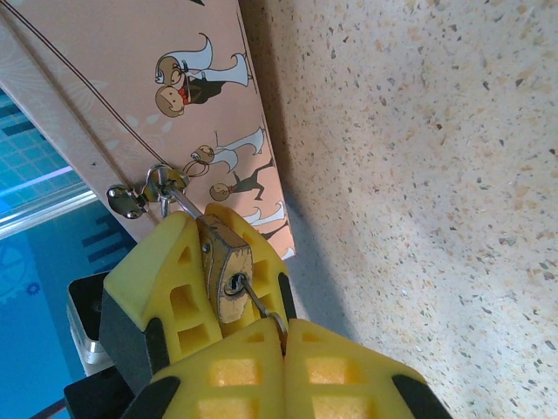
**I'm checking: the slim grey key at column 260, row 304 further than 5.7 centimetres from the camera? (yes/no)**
Yes

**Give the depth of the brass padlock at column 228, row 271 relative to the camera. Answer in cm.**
10.9

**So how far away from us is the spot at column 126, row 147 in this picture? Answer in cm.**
14.8

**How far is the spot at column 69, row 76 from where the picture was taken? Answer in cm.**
12.5

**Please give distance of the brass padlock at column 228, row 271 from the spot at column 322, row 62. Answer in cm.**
10.9

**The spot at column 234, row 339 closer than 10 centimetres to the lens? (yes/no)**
Yes

